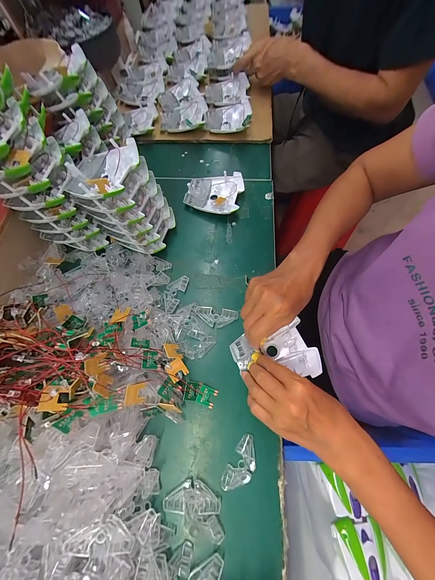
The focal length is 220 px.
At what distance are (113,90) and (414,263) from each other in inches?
32.75

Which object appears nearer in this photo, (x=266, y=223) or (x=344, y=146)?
(x=266, y=223)

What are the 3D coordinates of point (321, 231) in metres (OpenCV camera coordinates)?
(0.149, -0.084, 0.317)

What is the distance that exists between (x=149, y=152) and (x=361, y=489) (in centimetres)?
64.5

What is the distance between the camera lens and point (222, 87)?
1.937 feet

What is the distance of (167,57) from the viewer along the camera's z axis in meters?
0.643

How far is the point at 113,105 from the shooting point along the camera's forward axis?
0.440m

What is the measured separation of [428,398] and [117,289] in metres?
0.437

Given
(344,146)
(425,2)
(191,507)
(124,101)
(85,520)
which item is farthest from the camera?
(344,146)

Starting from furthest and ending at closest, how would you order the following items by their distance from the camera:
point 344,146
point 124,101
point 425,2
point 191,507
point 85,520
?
point 344,146 → point 124,101 → point 425,2 → point 191,507 → point 85,520

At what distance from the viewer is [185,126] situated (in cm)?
50.9

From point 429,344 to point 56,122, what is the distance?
2.175 feet

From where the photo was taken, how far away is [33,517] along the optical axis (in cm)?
22.9

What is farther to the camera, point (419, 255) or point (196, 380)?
point (196, 380)

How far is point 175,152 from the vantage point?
516 mm

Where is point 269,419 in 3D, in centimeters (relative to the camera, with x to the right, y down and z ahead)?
(5.7, 14.4, 24.6)

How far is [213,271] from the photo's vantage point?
1.288 feet

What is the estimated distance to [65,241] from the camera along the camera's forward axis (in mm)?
379

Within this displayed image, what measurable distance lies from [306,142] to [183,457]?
0.832 metres

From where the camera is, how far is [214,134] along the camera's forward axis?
512mm

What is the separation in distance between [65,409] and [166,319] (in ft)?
0.526

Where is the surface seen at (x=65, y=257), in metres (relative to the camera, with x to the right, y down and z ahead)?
(-0.280, -0.059, 0.407)

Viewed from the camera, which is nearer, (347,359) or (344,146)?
(347,359)
